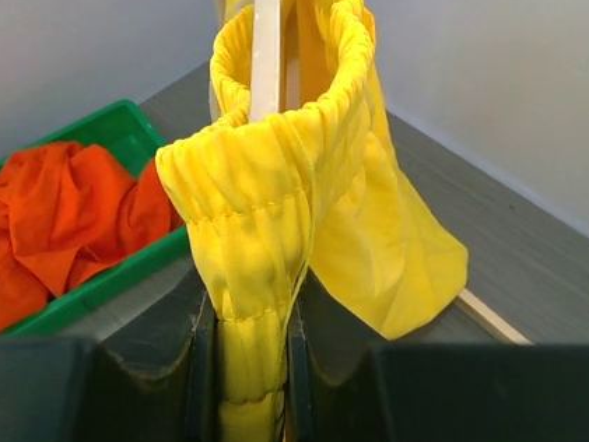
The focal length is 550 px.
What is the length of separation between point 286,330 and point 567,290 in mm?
636

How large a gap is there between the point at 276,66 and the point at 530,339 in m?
0.577

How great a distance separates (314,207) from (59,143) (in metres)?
0.643

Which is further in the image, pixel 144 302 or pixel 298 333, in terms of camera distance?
pixel 144 302

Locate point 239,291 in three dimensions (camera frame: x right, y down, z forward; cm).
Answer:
(-0.9, 1.2, 9.1)

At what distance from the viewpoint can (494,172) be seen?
738 millimetres

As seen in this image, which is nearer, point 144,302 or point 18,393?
point 18,393

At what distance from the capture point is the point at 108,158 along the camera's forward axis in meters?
0.656

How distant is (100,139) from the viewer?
751mm

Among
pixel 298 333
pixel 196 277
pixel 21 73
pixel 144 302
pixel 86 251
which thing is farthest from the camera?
pixel 21 73

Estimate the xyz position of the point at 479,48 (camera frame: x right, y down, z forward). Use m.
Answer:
(0.214, -0.201, 0.636)

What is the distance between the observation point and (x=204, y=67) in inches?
33.89

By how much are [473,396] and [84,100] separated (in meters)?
0.841

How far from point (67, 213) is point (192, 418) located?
23.91 inches

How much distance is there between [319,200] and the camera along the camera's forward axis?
4.26 inches

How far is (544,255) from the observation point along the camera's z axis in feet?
2.199

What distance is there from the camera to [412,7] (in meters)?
0.670

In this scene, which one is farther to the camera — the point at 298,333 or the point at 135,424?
the point at 298,333

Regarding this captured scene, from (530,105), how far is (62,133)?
1.921 feet

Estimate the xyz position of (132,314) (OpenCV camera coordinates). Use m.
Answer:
(-0.189, 0.107, 0.631)

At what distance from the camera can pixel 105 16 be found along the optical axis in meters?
0.726

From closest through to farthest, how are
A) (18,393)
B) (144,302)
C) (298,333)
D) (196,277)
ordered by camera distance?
(18,393)
(298,333)
(196,277)
(144,302)

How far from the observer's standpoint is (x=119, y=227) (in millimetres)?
641
